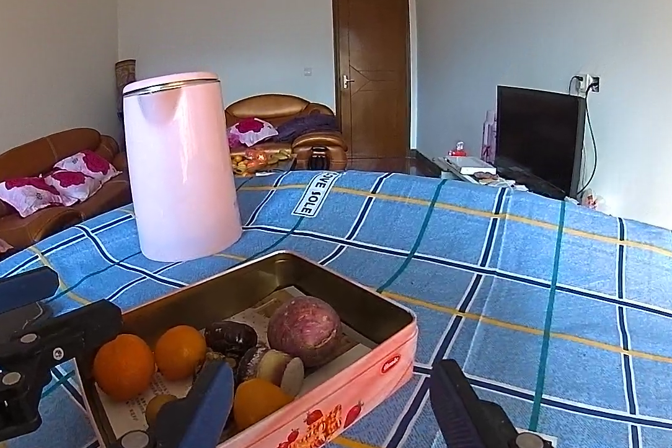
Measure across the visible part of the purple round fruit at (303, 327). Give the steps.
Real size ≈ 4.7 cm
Edges: (274, 311), (337, 345)
Size in the image = √((337 - 274)² + (345 - 311)²) = 72 px
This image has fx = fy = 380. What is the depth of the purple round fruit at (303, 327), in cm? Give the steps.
Depth = focal length × real size / size in the image = 380 × 4.7 / 72 = 24.8 cm
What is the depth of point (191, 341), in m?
0.245
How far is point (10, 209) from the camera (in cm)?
167.5
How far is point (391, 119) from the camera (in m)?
4.205
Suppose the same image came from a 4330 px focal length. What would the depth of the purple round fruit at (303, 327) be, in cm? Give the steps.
Depth = focal length × real size / size in the image = 4330 × 4.7 / 72 = 282.7 cm
